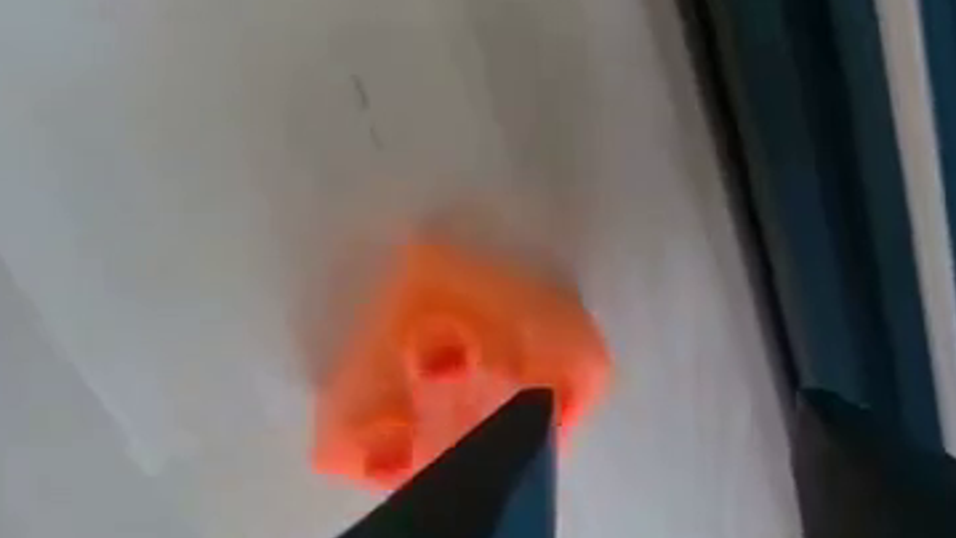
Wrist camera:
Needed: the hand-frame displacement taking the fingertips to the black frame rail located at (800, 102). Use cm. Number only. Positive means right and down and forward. 2.2, -3.6, 3.2
